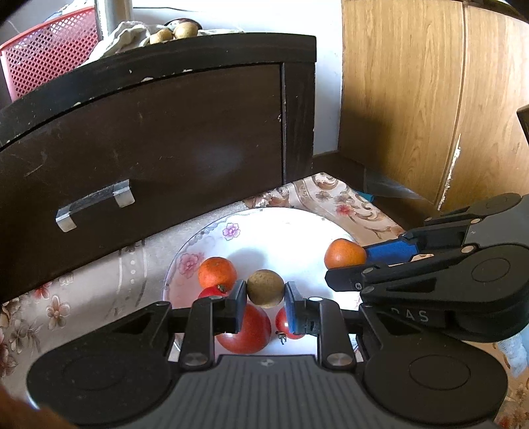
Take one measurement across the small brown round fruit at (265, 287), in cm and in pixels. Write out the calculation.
Actual size ~ 2.4 cm
Edges: (265, 269), (265, 308)
Size in the image = 308 - 269 = 39 px
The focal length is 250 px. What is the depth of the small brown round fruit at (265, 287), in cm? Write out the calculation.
Distance from the camera = focal length * actual size / size in the image = 250 * 2.4 / 39 = 15.4 cm
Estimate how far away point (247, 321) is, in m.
0.166
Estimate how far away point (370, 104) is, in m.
0.652
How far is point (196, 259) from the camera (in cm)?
23.6
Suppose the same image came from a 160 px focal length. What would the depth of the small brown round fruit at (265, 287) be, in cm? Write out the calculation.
Distance from the camera = focal length * actual size / size in the image = 160 * 2.4 / 39 = 9.8 cm
